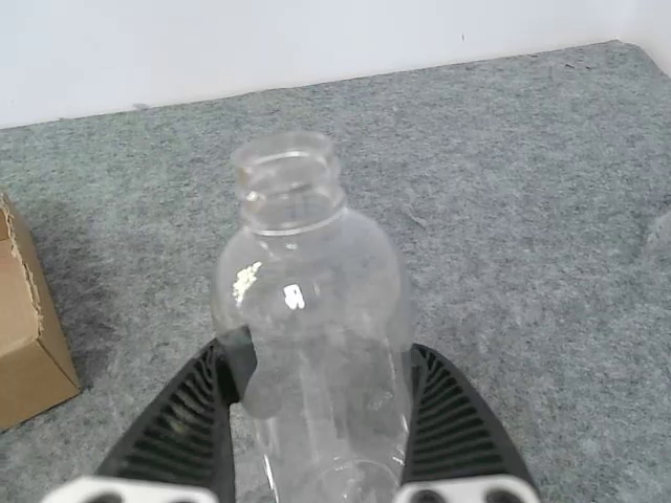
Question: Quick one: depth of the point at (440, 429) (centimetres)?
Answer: 9.2 cm.

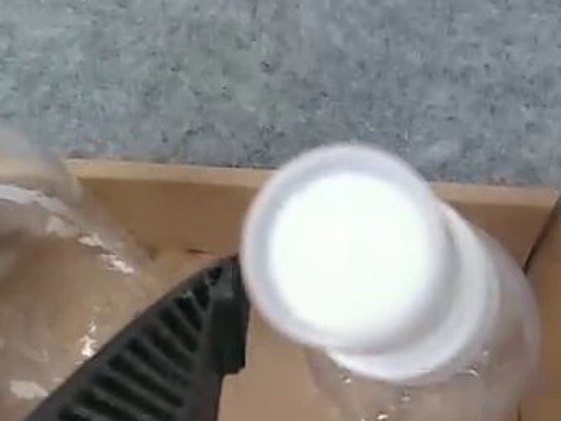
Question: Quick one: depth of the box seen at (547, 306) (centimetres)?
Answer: 17.5 cm.

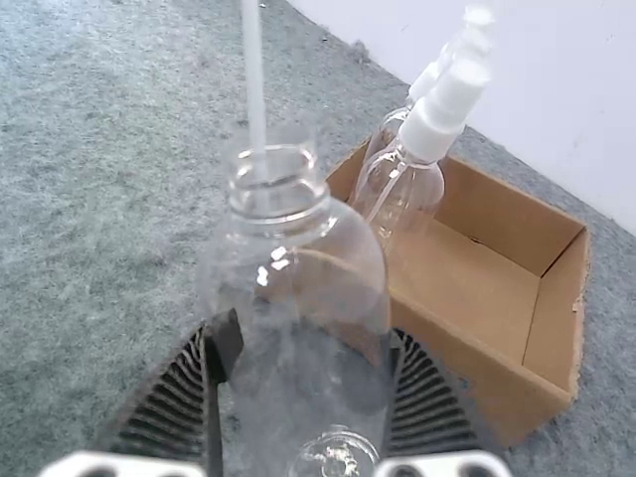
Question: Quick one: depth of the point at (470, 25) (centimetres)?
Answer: 23.3 cm.

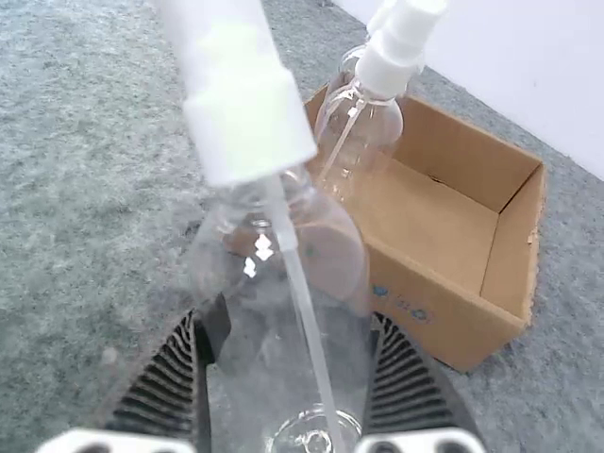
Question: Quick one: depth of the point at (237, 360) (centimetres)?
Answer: 11.7 cm.

